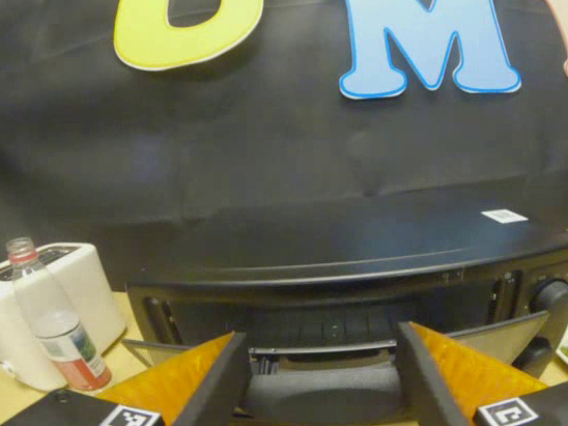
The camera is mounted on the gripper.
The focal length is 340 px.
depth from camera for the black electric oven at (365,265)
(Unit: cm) Looks like 21cm.
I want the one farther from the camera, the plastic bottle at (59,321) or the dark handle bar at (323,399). I think the plastic bottle.
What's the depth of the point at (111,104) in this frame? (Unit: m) The camera is 0.53m from the point at (111,104).
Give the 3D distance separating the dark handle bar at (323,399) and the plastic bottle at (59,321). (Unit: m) Looks like 0.28m.
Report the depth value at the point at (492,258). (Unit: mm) The camera is 180mm from the point at (492,258).
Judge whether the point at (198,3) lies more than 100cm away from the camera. no
